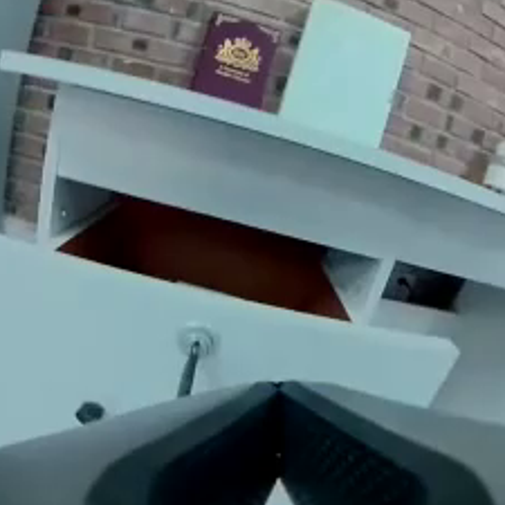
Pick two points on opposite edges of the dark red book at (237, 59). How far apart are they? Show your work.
True size ≈ 15.5 cm
Endpoints: (201, 50), (270, 69)
Size in pixels = sqrt((270 - 201)^2 + (69 - 50)^2) = 72 px
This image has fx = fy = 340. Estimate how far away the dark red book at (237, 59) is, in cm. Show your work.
Depth = focal length * true size / size in pixels = 340 * 15.5 / 72 = 73.2 cm
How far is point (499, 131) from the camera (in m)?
0.83
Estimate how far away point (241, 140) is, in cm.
26.1
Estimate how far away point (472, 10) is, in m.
0.74
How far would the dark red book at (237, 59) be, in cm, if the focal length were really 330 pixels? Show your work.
Depth = focal length * true size / size in pixels = 330 * 15.5 / 72 = 71.0 cm
